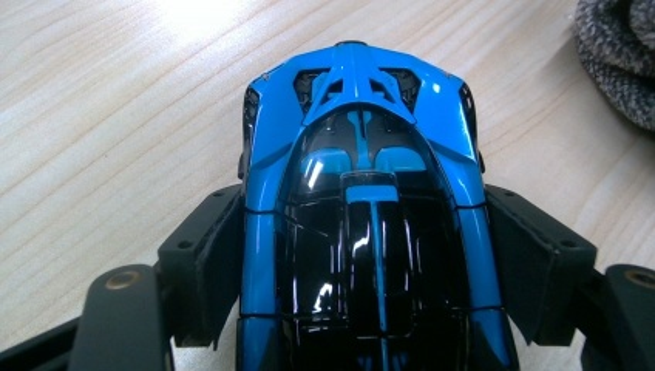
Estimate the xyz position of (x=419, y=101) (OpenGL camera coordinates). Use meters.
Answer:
(0.024, 0.022, -0.087)

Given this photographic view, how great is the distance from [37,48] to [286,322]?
0.149 meters

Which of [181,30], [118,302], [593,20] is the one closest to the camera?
[118,302]

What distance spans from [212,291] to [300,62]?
0.062 m

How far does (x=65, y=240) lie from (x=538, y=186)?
158 mm

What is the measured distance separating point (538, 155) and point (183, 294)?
12.0 cm

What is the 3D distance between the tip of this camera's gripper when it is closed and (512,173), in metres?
0.056

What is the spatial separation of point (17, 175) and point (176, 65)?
6.6 centimetres

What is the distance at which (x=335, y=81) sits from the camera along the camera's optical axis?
0.286 feet

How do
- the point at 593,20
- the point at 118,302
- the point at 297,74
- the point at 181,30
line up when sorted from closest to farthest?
the point at 118,302
the point at 297,74
the point at 593,20
the point at 181,30

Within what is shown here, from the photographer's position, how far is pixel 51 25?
13.7 centimetres

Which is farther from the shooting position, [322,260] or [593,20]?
[593,20]

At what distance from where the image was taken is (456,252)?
0.075 meters

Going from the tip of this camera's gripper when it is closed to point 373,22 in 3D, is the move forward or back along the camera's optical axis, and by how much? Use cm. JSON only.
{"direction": "forward", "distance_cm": 2.5}

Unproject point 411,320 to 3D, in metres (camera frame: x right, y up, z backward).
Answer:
(0.017, -0.028, -0.069)

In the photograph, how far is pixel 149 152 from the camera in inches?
4.64

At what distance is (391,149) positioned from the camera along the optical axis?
0.268 ft

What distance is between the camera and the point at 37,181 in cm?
11.4

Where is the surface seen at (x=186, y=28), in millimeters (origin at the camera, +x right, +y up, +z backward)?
(-58, 65, -137)

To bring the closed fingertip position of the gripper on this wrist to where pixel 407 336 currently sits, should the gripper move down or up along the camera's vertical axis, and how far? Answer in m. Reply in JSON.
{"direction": "down", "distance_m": 0.023}

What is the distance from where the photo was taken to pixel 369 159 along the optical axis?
8.0 centimetres

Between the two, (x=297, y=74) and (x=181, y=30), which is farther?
(x=181, y=30)

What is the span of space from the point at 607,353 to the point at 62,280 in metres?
0.137

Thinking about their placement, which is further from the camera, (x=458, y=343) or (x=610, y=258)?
(x=610, y=258)

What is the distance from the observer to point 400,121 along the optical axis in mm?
84

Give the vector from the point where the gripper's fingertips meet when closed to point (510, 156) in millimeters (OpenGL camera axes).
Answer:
(55, 18, -4)

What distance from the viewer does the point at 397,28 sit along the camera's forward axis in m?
0.138
